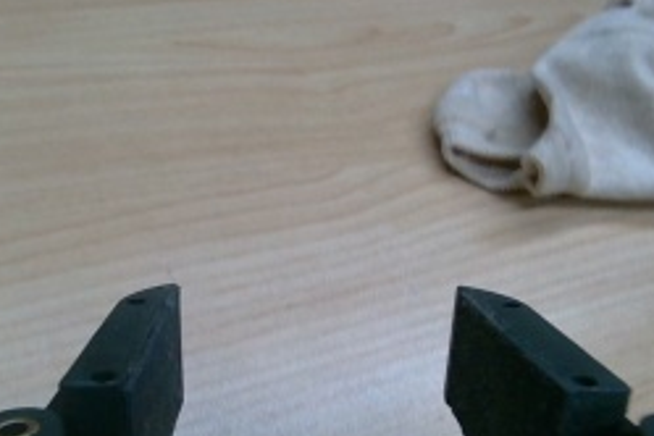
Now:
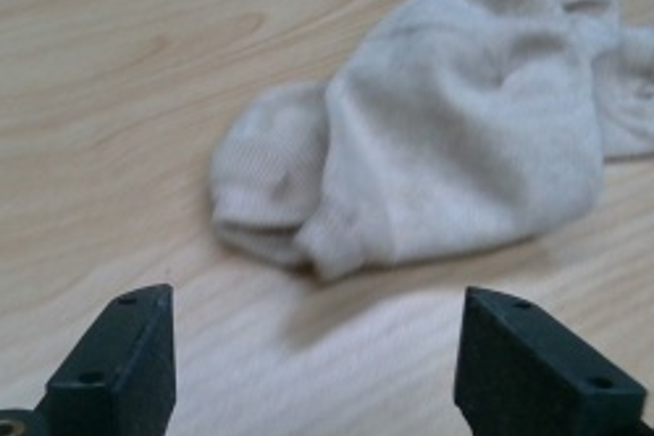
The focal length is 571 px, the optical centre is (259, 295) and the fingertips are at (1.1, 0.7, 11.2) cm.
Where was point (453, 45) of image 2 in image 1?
[646, 43]
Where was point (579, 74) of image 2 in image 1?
out of view
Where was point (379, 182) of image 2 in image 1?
[580, 135]
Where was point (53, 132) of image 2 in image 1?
[300, 77]
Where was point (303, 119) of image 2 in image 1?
[505, 92]
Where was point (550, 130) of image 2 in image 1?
out of view
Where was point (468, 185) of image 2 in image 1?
[647, 148]
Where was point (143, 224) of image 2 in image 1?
[378, 146]
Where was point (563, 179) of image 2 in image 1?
out of view
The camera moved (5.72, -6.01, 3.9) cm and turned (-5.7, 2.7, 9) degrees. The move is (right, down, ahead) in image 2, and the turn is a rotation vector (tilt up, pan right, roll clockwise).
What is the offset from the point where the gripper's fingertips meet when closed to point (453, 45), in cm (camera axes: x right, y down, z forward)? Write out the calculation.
Match in image 1: (646, 43)
Lens distortion: small
With the camera's turn undone = (646, 43) rotated by (5.7, -2.7, -9) degrees = (579, -78)
Parallax in x = 579 - 453 = 126 px
Pixels from centre = 579 - 259 = 320 px
Depth = (focal length * move right - pixels from centre * move ahead) / parallax = (571 * 5.72 - 320 * 3.9) / 126 = (3266.12 - 1248) / 126 = 2018.12 / 126 = 16.0 cm
Right of the camera = (x - centre x) * depth / focal length = (453 - 259) * 16.0 / 571 = 5.4 cm
Down from the camera = (y - centre y) * depth / focal length = (45 - 295) * 16.0 / 571 = -7.0 cm
Offset = (right, down, depth) - fingertips = (5.4, -7.0, 16.0) - (1.1, 0.7, 11.2) = (4.3, -7.7, 4.8) cm
Would closing now pinch that exact spot? no
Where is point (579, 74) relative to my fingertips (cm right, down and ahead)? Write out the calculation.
Match in image 1: out of view, so can't triangulate
Depth by eye: about 16.1 cm
Right of the camera = (x - centre x) * depth / focal length = (579 - 259) * 16.1 / 571 = 9.0 cm
Down from the camera = (y - centre y) * depth / focal length = (74 - 295) * 16.1 / 571 = -6.2 cm
Offset = (right, down, depth) - fingertips = (9.0, -6.2, 16.1) - (1.1, 0.7, 11.2) = (7.9, -6.9, 4.9) cm
Would closing now pinch that exact spot? no
